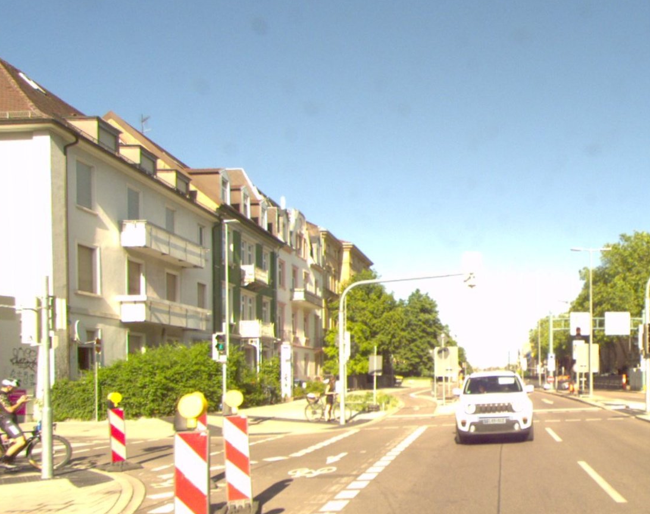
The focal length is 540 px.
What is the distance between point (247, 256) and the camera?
1667 inches

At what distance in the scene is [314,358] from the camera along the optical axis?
178ft

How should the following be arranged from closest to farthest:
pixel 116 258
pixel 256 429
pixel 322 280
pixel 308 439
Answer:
pixel 308 439
pixel 256 429
pixel 116 258
pixel 322 280

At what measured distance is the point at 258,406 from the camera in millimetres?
28844

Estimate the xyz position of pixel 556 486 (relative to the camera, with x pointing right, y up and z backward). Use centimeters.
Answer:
(332, -329, -703)

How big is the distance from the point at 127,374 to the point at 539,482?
2000 cm

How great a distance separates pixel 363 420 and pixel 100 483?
40.0 ft

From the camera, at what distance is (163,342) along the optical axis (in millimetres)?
30405

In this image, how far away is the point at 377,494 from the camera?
7.61 m

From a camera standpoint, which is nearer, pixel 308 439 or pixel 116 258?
pixel 308 439

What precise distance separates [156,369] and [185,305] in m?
6.88

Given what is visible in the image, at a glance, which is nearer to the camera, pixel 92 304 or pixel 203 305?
pixel 92 304

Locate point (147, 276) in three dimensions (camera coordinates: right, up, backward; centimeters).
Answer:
(-816, -126, -3101)

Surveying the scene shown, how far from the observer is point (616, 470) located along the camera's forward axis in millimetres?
7852

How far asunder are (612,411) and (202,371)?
17418 mm

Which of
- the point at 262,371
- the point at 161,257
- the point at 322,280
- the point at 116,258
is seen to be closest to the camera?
the point at 116,258

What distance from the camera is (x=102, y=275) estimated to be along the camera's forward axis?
91.6ft

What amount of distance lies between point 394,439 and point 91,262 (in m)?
17.6

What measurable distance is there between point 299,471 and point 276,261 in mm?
36568

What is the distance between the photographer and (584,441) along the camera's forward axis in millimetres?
11438

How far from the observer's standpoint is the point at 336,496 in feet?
25.5

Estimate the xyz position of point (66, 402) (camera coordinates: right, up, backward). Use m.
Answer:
(-9.40, -5.78, -23.86)

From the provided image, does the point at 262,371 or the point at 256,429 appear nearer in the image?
the point at 256,429
